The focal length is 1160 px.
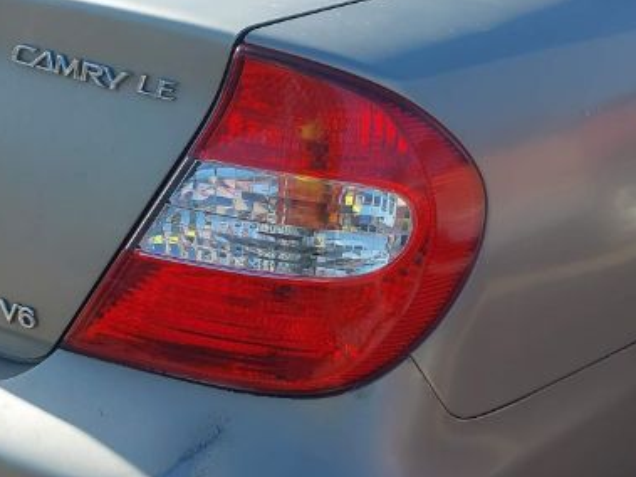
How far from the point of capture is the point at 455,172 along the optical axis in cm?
135

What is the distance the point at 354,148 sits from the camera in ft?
4.29

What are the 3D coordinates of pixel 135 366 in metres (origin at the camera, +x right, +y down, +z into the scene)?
(-0.22, 0.15, 1.35)

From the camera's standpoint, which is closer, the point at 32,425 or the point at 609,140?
the point at 32,425

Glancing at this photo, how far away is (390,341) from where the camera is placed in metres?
1.33

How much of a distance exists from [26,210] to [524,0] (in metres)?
0.71

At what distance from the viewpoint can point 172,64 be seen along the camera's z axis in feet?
4.36

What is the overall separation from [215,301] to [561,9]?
2.09ft

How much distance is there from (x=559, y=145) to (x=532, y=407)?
1.10 ft

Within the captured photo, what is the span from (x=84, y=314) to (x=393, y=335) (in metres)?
0.37

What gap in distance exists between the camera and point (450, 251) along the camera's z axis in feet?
4.42

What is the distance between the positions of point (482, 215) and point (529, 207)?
96mm

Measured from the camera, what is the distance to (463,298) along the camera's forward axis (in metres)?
1.37

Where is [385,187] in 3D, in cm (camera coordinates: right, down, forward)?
(7, -6, 131)

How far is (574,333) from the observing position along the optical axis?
61.4 inches

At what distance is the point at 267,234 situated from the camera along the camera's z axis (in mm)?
1317

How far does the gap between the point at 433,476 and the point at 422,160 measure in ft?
1.20

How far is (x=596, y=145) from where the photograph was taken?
1563 millimetres

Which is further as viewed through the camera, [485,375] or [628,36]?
[628,36]

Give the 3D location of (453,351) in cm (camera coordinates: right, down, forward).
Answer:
(16, 13, 137)

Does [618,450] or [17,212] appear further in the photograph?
[618,450]
